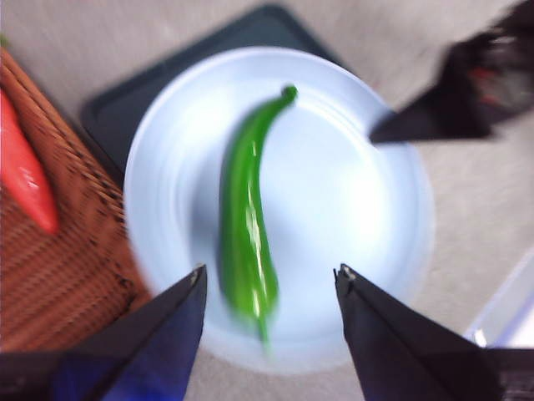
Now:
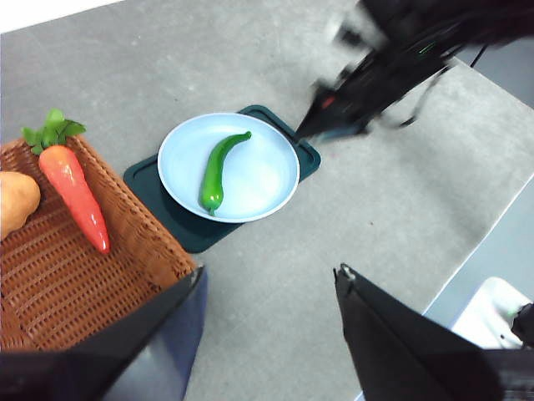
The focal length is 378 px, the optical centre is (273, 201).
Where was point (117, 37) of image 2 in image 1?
out of view
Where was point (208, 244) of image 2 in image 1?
hidden
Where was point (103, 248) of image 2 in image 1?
[49, 227]
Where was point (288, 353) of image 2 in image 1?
[305, 371]
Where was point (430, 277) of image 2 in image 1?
[494, 265]
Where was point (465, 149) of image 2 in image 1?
out of view
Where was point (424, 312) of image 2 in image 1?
[484, 312]
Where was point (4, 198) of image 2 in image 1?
out of view
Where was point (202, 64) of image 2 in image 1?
out of view
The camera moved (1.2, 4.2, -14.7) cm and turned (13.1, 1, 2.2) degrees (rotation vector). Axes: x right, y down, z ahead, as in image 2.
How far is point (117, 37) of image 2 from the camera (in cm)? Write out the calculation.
Same point in image 1: out of view, so can't triangulate
Estimated depth ≈ 68.8 cm
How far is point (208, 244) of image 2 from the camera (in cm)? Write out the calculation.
Same point in image 1: hidden, so can't triangulate
Estimated depth ≈ 48.7 cm
